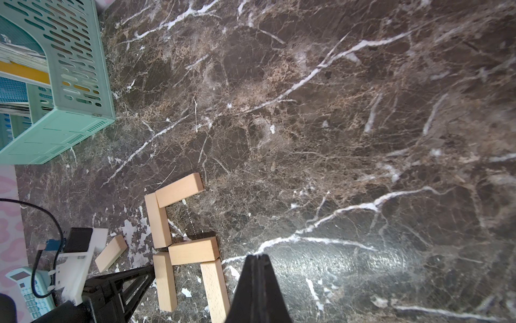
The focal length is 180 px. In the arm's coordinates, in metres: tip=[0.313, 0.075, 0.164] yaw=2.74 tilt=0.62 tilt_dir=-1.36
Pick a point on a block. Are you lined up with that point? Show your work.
Block: at (187, 186)
Spot straight below the gripper: (301, 208)
Gap right in the image ~ -0.177 m
Gap up in the image ~ 0.019 m
Image right, in the arm's axes = (cos(yaw), sin(yaw)) = (cos(2.74), sin(2.74)) = (-0.920, 0.391)
Image up, in the arm's axes = (-sin(yaw), cos(yaw)) = (-0.391, -0.920)
Move = gap right * image right + gap up * image up = -0.177 * (-0.920, 0.391) + 0.019 * (-0.391, -0.920) = (0.155, -0.087) m
New position = tip + move = (0.313, 0.075) + (0.155, -0.087) = (0.468, -0.012) m
Distance to move = sqrt(0.155**2 + (-0.087)**2) = 0.178 m
Lined up (within 0.02 m)? 0.178 >= 0.02, so no
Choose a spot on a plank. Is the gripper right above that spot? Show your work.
Plank: at (212, 267)
Spot straight below the gripper: (301, 208)
Gap right in the image ~ -0.130 m
Gap up in the image ~ -0.092 m
Image right, in the arm's axes = (cos(yaw), sin(yaw)) = (cos(2.74), sin(2.74)) = (-0.920, 0.391)
Image up, in the arm's axes = (-sin(yaw), cos(yaw)) = (-0.391, -0.920)
Move = gap right * image right + gap up * image up = -0.130 * (-0.920, 0.391) + (-0.092) * (-0.391, -0.920) = (0.156, 0.034) m
New position = tip + move = (0.313, 0.075) + (0.156, 0.034) = (0.469, 0.109) m
Distance to move = sqrt(0.156**2 + 0.034**2) = 0.160 m
Lined up (within 0.02 m)? 0.160 >= 0.02, so no
